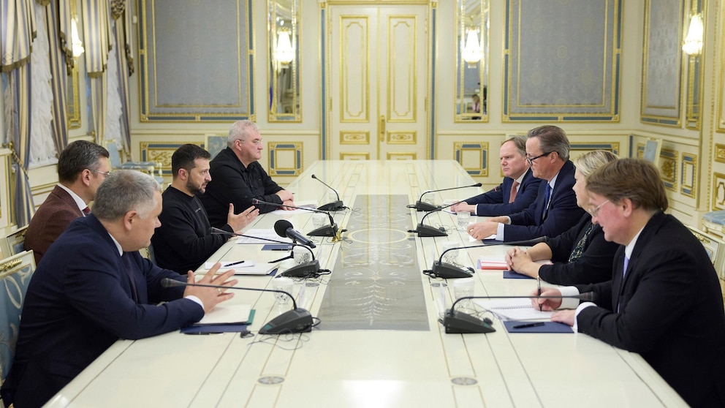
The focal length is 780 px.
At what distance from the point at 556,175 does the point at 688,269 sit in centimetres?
175

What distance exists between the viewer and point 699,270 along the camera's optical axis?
2.16m

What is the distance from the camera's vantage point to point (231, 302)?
8.65 ft

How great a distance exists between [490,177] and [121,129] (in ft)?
14.3

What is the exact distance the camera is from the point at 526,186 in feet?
15.6

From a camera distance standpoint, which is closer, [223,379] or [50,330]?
[223,379]

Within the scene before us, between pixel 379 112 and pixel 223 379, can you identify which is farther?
pixel 379 112

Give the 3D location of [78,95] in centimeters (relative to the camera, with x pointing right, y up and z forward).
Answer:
(-284, 109, 783)

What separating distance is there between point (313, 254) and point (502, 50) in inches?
260

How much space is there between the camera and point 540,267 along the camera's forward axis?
295 centimetres

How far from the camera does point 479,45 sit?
30.2ft

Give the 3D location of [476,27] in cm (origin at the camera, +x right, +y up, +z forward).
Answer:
(133, 207, 916)

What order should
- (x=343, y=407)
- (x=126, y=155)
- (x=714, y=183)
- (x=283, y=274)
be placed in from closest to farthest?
(x=343, y=407)
(x=283, y=274)
(x=714, y=183)
(x=126, y=155)

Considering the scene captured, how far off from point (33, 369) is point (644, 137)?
768cm

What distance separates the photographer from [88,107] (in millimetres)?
8125

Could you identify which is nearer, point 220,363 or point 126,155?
point 220,363

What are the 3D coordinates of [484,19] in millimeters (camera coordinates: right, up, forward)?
(1428, 2152, 9133)

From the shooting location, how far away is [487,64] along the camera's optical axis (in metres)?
9.20

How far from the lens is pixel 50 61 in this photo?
23.4ft

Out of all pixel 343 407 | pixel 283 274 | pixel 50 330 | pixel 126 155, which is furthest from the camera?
pixel 126 155

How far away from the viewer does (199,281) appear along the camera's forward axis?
108 inches

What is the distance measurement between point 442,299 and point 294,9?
716cm

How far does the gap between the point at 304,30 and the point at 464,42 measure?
189 cm
